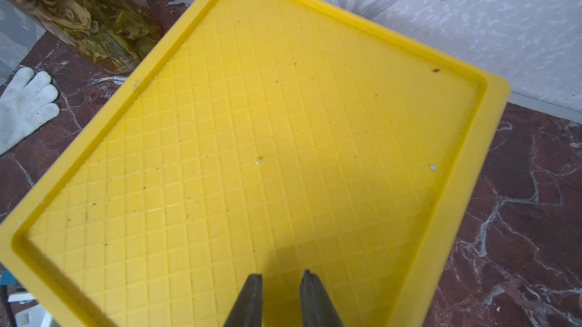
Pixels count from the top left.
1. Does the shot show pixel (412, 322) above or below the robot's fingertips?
Below.
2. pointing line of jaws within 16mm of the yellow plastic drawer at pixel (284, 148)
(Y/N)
N.
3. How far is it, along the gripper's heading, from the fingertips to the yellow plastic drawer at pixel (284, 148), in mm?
46mm.
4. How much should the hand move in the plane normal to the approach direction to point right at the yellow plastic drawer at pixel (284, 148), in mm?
Right 1mm and up 37mm.
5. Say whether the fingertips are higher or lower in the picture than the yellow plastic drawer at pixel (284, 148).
Lower.
